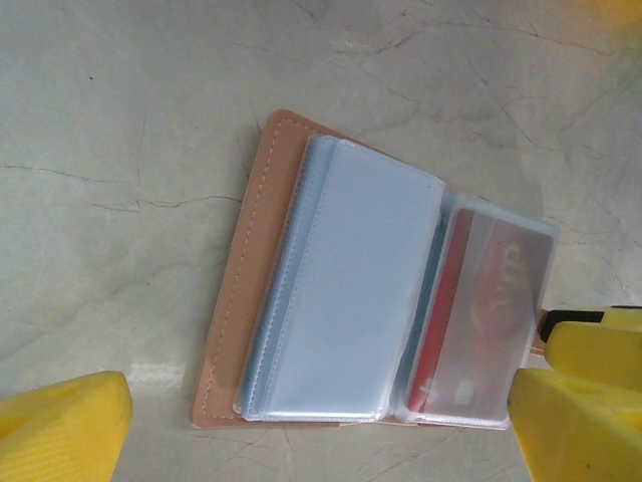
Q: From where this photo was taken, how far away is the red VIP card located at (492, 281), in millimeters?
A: 165 millimeters.
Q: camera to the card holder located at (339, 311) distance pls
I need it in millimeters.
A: 137 millimeters.
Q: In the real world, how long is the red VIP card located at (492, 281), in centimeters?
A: 8.5 centimeters.
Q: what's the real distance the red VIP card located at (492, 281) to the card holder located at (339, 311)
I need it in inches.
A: 2.8 inches.
